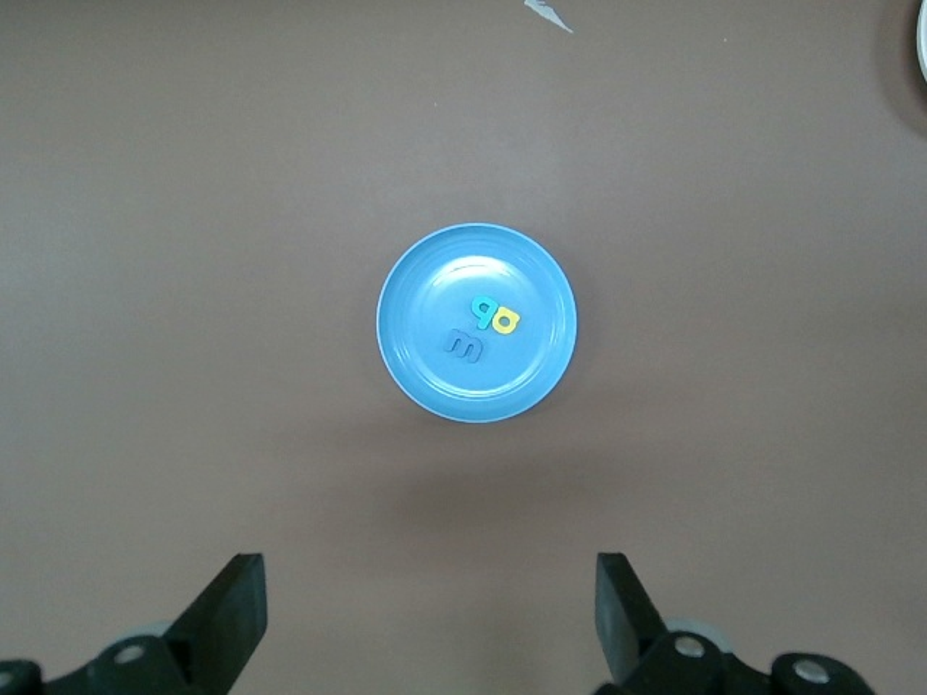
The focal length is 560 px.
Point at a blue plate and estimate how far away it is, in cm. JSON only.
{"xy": [478, 307], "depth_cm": 56.7}
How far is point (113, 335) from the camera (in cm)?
58.8
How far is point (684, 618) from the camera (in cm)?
61.5
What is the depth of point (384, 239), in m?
0.568
